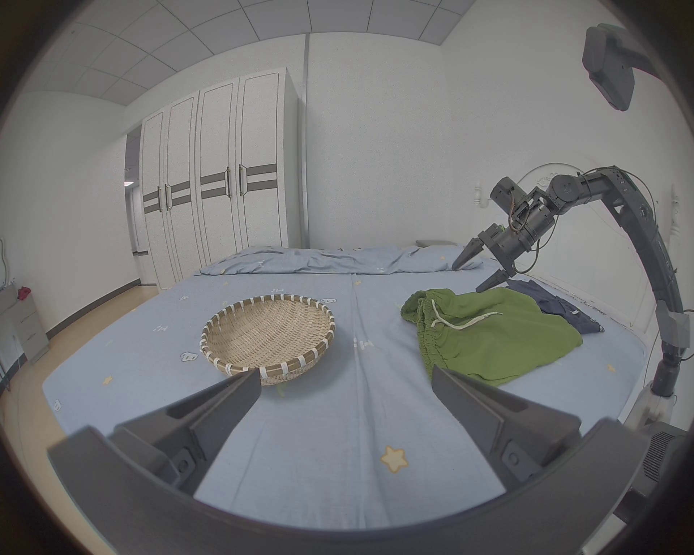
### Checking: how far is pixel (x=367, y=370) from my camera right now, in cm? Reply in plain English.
Along the camera's viewing axis, pixel (x=367, y=370) is 33.4 cm out.

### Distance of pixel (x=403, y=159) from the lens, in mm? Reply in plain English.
Pixel (x=403, y=159) lies at roughly 1642 mm from the camera.

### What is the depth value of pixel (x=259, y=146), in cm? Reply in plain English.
The camera is separated from pixel (x=259, y=146) by 112.9 cm.

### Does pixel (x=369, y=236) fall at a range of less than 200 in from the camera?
yes

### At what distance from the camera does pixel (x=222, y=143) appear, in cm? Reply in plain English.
Pixel (x=222, y=143) is at a depth of 108.7 cm.

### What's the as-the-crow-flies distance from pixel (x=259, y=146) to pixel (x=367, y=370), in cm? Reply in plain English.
Taking depth into account, pixel (x=259, y=146) and pixel (x=367, y=370) are 155.0 cm apart.

